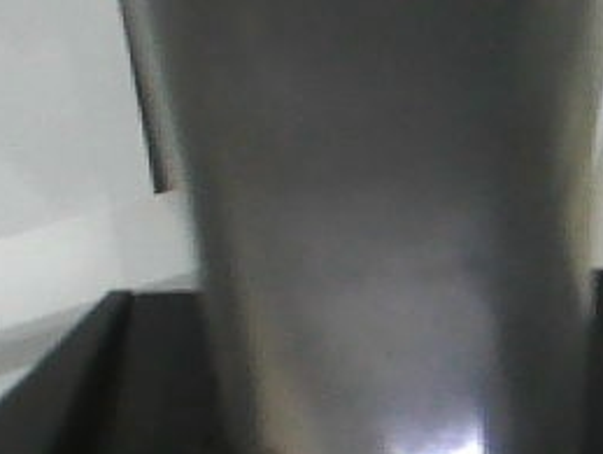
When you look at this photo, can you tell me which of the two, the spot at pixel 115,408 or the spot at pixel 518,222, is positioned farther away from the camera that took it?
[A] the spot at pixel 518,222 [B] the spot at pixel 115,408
B
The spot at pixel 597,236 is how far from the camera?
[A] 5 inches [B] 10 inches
B
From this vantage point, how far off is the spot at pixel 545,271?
3 inches
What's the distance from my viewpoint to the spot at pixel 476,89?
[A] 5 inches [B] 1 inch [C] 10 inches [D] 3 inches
D
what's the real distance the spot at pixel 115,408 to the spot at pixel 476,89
2 inches
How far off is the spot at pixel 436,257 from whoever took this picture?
3 inches
